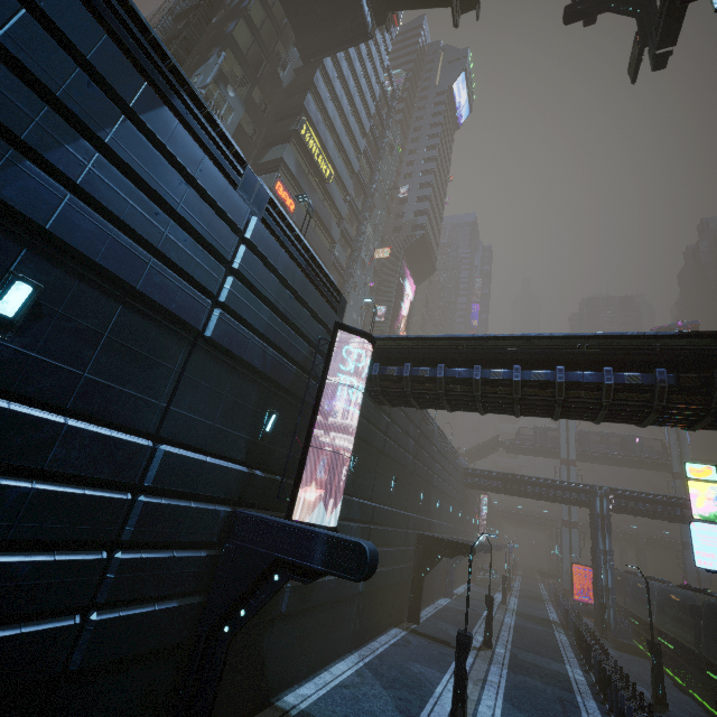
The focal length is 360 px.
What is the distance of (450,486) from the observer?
1340 inches

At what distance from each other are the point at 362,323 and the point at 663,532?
8692 centimetres

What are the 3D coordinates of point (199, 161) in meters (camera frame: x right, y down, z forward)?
(-3.39, -4.21, 7.67)

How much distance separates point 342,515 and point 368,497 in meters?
2.98

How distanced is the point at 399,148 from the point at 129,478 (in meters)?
62.1

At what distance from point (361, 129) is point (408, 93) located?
39.0 metres

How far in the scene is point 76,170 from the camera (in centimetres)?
559

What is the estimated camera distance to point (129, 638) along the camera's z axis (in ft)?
21.1

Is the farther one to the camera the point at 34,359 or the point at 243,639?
the point at 243,639

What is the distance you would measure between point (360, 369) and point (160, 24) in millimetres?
29469

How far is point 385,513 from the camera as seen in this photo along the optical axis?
18.1 meters

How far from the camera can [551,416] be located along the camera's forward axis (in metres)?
13.7

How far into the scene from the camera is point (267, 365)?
383 inches

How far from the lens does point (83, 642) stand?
229 inches

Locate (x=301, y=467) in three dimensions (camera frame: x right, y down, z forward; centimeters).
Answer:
(-166, 321, 1054)

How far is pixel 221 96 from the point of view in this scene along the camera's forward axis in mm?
22531

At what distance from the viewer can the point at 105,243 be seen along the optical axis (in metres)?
5.99

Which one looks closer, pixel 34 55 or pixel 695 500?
pixel 34 55

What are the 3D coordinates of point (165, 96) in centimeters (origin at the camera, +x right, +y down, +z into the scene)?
(-403, -545, 747)

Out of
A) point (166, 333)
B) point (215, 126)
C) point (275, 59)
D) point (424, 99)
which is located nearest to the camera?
point (166, 333)

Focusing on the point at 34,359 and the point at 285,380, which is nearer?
the point at 34,359

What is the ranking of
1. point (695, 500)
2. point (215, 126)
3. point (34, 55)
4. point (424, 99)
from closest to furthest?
point (34, 55)
point (215, 126)
point (695, 500)
point (424, 99)

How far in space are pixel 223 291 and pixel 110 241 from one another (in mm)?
2585
